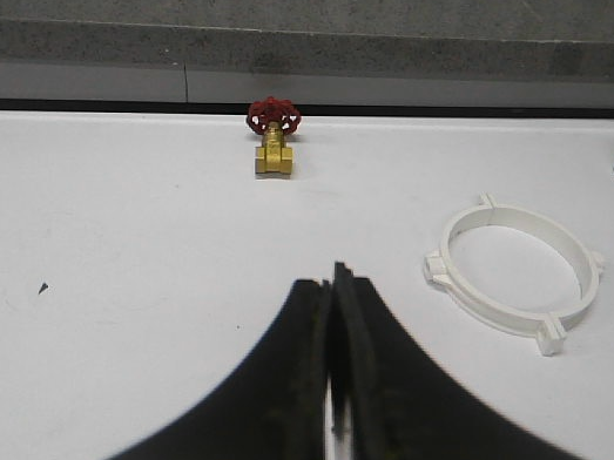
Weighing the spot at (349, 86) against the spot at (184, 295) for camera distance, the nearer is the spot at (184, 295).
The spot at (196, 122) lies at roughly 589 mm from the camera.
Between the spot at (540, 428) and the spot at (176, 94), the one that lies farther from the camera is the spot at (176, 94).
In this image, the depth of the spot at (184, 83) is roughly 584 mm.
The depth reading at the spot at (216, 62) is 557 mm.
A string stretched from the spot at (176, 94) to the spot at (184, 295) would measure 254 mm.
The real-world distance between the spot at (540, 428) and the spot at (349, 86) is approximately 374 mm.
